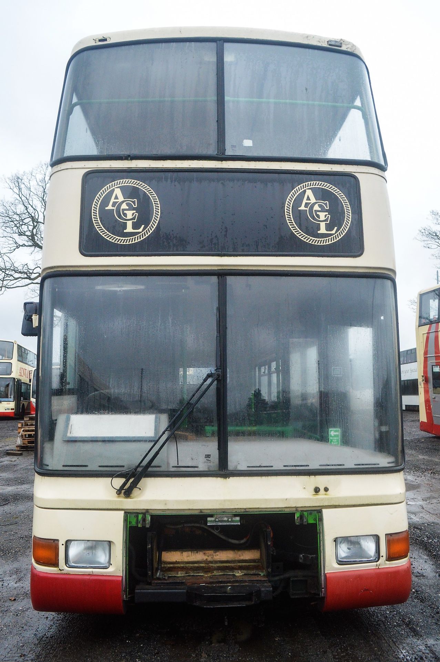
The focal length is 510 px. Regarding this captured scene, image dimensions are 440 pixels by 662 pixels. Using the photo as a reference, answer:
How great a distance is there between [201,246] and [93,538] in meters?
1.83

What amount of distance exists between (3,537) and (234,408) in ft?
14.3

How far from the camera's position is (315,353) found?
10.4ft

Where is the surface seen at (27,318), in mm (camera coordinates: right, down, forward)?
(-1447, -94, 3828)

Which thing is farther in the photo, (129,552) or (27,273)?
(27,273)

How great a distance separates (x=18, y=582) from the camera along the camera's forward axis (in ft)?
14.9

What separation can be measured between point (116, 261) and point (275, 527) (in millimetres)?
1971

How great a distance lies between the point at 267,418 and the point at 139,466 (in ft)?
2.63

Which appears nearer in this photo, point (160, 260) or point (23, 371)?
point (160, 260)

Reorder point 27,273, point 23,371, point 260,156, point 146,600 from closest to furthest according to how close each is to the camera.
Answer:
point 146,600
point 260,156
point 27,273
point 23,371

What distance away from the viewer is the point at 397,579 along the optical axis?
2951 mm

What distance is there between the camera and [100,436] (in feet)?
9.91

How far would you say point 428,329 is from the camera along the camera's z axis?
15.1m

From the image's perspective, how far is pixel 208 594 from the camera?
281 centimetres

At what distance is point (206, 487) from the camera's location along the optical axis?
115 inches

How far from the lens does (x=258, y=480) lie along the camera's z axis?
296 cm

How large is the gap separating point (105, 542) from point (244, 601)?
2.77ft

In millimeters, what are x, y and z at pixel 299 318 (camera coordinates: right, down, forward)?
(498, -80, 3178)

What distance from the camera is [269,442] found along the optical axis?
3059 mm

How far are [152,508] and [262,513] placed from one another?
2.06 feet

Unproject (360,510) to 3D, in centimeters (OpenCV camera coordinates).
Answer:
(81, 104, 297)

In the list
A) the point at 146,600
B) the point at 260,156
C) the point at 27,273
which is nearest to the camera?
the point at 146,600
